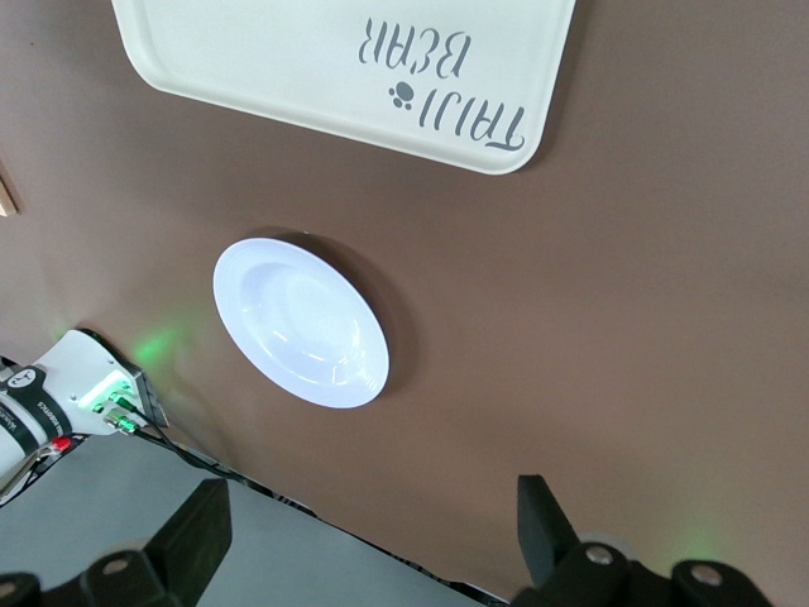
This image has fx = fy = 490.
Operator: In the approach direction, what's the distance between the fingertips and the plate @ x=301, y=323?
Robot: ~39.1 centimeters
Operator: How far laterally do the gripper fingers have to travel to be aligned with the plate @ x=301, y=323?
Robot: Left 10.5 centimeters
